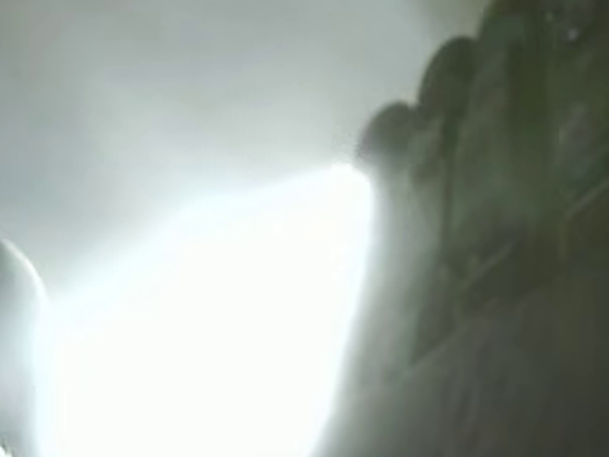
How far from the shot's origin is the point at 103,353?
560 mm

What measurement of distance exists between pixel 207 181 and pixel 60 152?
0.322 ft

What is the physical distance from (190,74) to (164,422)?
0.265 metres

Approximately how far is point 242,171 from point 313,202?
1.76 inches

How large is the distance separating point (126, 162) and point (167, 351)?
13.7 centimetres

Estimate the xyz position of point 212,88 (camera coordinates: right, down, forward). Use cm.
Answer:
(-5.0, -7.7, 43.9)

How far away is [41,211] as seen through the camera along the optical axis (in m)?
0.521

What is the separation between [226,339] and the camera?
520mm

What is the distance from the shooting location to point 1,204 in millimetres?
529

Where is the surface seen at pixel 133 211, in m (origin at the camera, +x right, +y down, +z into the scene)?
(-0.104, -0.010, 0.495)

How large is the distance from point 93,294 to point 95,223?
55mm

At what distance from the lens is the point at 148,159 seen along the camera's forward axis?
0.475 metres

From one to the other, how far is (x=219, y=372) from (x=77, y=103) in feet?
0.646

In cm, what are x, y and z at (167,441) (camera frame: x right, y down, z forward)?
(-10.0, 15.7, 58.5)

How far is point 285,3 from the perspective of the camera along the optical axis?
1.321ft

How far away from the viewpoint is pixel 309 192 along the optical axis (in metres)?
0.447

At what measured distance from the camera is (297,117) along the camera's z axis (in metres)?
0.428

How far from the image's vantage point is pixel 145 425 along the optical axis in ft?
1.914
